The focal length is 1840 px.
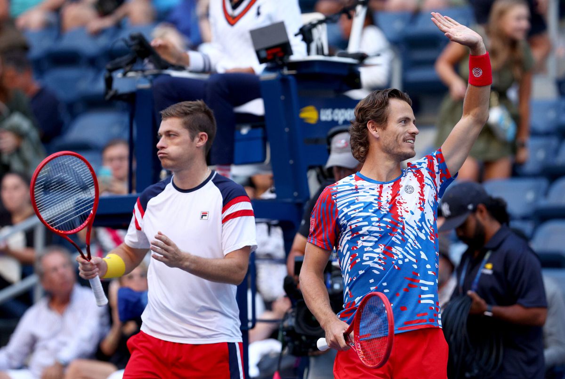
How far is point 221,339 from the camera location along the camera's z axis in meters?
8.30

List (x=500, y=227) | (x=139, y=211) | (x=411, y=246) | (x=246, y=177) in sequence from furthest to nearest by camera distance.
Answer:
(x=246, y=177)
(x=500, y=227)
(x=139, y=211)
(x=411, y=246)

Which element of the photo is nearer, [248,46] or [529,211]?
[248,46]

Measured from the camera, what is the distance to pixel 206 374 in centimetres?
823

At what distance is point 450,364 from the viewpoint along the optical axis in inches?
399

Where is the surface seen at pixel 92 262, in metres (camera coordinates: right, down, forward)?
(-0.84, 0.33, 8.19)

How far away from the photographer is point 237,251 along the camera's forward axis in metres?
8.17

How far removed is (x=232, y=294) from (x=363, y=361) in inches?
76.9

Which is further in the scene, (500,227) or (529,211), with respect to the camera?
(529,211)

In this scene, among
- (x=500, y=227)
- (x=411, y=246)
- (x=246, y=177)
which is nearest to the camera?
(x=411, y=246)

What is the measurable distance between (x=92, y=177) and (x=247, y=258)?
0.87 metres

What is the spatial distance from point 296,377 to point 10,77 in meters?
9.55

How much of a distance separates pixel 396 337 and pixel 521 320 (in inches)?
123

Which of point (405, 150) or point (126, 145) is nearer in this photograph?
point (405, 150)

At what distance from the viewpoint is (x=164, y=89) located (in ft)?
35.8

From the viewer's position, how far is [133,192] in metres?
13.5

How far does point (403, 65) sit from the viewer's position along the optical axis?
21.5 meters

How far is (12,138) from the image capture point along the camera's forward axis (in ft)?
63.0

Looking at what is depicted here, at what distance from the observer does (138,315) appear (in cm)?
1053

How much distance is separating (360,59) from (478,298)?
7.71 feet

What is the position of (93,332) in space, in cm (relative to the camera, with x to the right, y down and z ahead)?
(-153, 116, 1487)

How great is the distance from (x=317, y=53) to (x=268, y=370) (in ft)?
7.85

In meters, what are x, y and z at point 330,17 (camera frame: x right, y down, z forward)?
(0.30, -1.09, 11.62)
